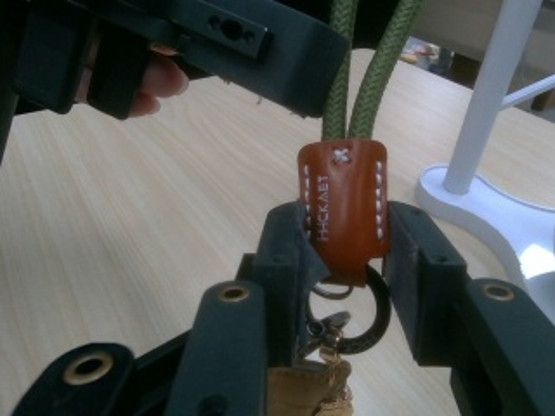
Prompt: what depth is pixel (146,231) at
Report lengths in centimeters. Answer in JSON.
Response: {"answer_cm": 26.2}

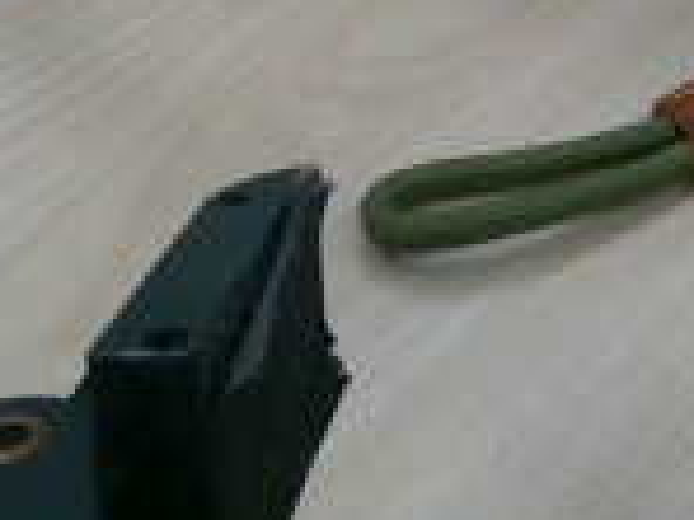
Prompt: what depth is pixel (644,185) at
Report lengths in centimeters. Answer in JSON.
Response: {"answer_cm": 19.3}

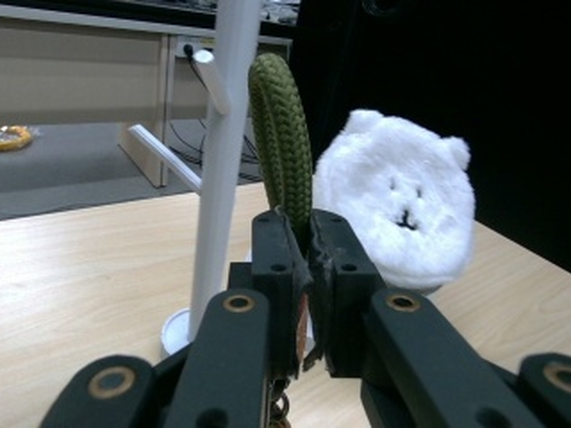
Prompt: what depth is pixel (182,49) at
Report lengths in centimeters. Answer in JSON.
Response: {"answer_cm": 149.3}

